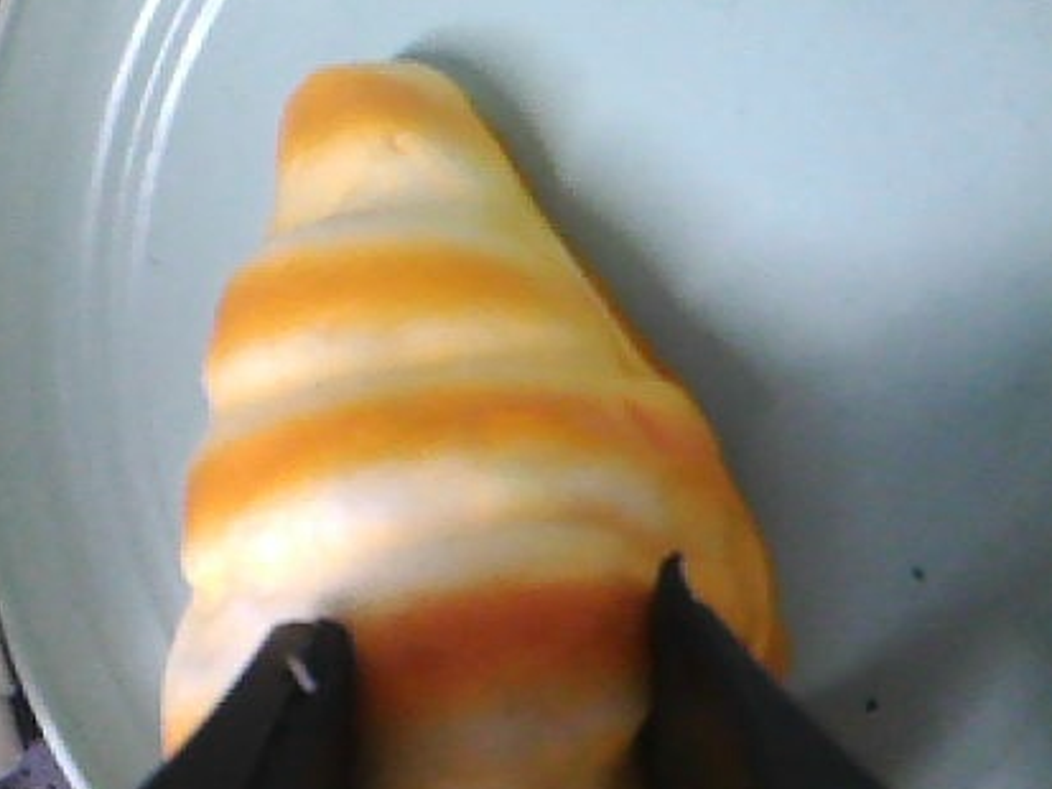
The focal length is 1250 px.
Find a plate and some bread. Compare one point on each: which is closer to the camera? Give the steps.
Plate: pixel (895, 87), depth ≈ 14.7 cm
Bread: pixel (454, 464), depth ≈ 11.4 cm
Compare the depths: 11.4 < 14.7
Closer: bread
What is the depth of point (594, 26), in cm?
17.2
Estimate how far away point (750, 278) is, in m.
0.159
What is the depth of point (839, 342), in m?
0.152
